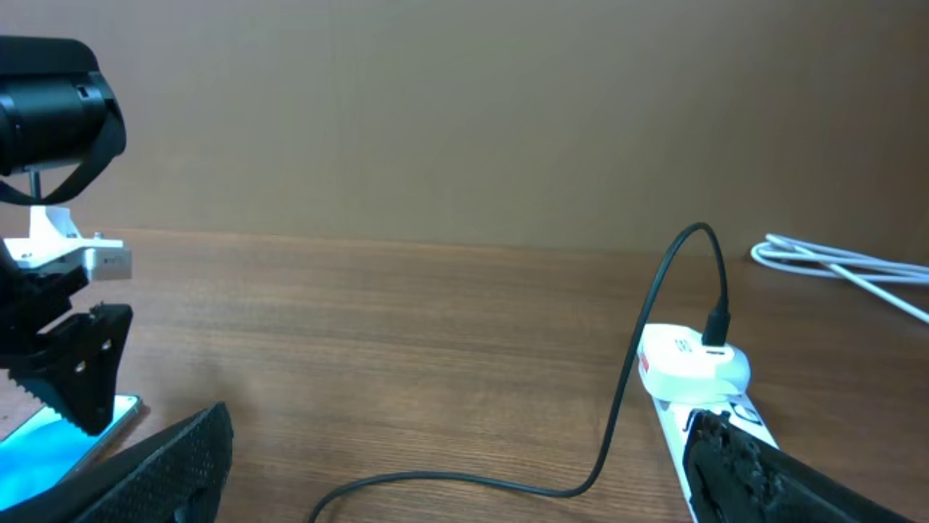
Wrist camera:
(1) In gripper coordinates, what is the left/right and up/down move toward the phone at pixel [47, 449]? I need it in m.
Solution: 0.276 to the left / 0.173 down
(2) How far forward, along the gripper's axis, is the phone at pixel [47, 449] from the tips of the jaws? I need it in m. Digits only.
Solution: 0.157
